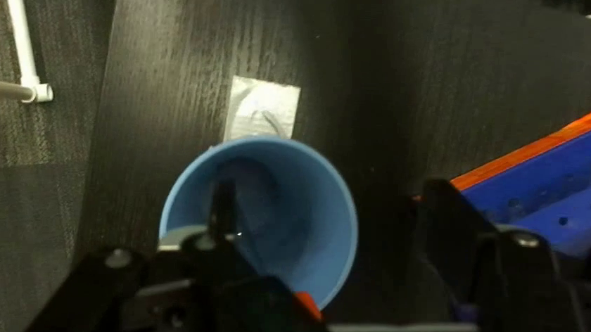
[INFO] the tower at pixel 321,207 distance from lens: not in frame
